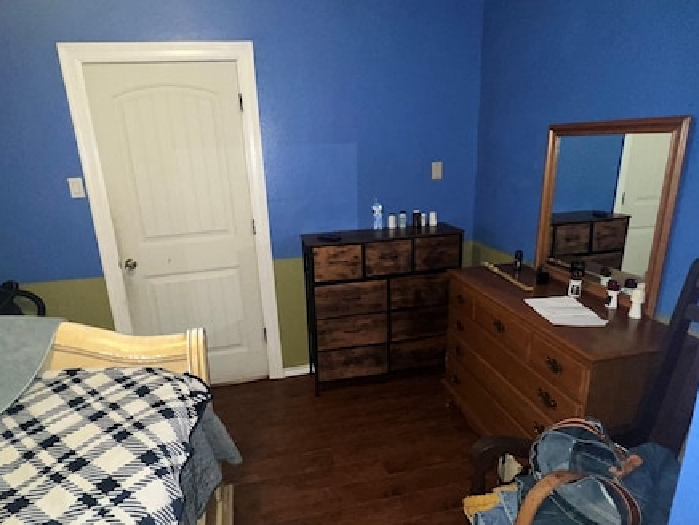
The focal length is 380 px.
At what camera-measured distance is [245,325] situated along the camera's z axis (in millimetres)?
2703

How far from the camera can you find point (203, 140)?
2316 millimetres

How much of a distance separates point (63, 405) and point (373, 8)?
2.58m

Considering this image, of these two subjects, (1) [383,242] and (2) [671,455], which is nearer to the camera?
(2) [671,455]

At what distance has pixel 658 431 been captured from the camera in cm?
137

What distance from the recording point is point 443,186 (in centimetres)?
277

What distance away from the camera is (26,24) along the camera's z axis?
6.37 feet

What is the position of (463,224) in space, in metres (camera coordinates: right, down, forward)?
(0.83, -0.28, 2.89)

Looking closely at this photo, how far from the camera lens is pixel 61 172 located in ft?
7.09

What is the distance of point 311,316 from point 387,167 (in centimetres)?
114

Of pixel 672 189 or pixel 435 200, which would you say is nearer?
pixel 672 189

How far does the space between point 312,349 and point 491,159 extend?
1.77m

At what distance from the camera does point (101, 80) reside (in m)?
2.10

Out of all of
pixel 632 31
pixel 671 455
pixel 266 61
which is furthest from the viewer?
pixel 266 61

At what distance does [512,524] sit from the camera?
1.10m

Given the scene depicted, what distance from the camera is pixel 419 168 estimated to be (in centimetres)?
270

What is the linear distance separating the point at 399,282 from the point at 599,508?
1.58 metres

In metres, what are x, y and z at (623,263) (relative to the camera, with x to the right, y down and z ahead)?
(1.18, 0.00, 1.73)

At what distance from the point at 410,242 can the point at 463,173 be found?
0.74 metres

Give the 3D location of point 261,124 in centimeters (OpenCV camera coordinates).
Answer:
(-56, -87, 236)

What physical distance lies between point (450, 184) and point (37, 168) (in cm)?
262

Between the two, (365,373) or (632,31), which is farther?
(365,373)

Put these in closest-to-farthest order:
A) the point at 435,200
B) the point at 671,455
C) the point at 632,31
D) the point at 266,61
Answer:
1. the point at 671,455
2. the point at 632,31
3. the point at 266,61
4. the point at 435,200
